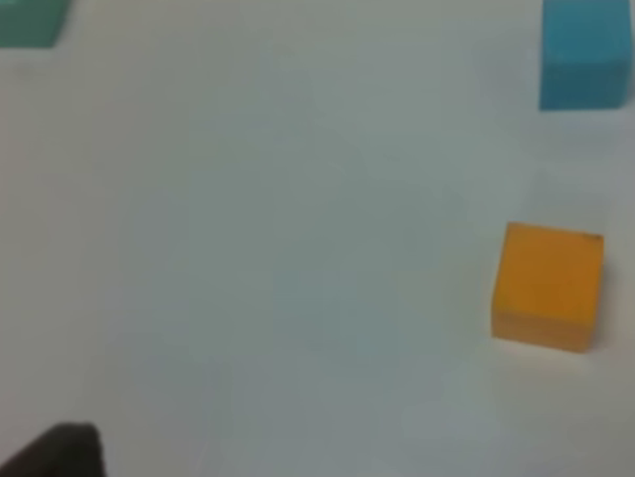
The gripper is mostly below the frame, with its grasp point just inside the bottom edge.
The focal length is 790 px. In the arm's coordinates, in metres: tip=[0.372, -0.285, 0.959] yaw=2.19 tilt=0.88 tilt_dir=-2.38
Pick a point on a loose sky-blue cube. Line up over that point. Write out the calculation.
Loose sky-blue cube: pixel (587, 49)
Where the gripper would land: below the image
Gap right in the image ≈ 0.076 m
Gap up in the image ≈ 0.222 m
Image right, in the arm's axes = (cos(yaw), sin(yaw)) = (cos(2.19), sin(2.19)) = (-0.580, 0.814)
Image up, in the arm's axes = (-sin(yaw), cos(yaw)) = (-0.814, -0.580)
Move = gap right × image right + gap up × image up = 0.076 × (-0.580, 0.814) + 0.222 × (-0.814, -0.580) = (-0.225, -0.067) m
New position = tip + move = (0.372, -0.285) + (-0.225, -0.067) = (0.147, -0.352) m
Distance to move = √((-0.225)² + (-0.067)²) = 0.235 m
Lined up to begin with (within 0.02 m)? 0.235 ≥ 0.02, so no
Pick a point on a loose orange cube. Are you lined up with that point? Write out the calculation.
Loose orange cube: pixel (547, 284)
Where the gripper would land: below the image
Gap right in the image ≈ 0.045 m
Gap up in the image ≈ 0.108 m
Image right, in the arm's axes = (cos(yaw), sin(yaw)) = (cos(2.19), sin(2.19)) = (-0.580, 0.814)
Image up, in the arm's axes = (-sin(yaw), cos(yaw)) = (-0.814, -0.580)
Move = gap right × image right + gap up × image up = 0.045 × (-0.580, 0.814) + 0.108 × (-0.814, -0.580) = (-0.114, -0.026) m
New position = tip + move = (0.372, -0.285) + (-0.114, -0.026) = (0.258, -0.311) m
Distance to move = √((-0.114)² + (-0.026)²) = 0.117 m
Lined up (within 0.02 m)? 0.117 ≥ 0.02, so no
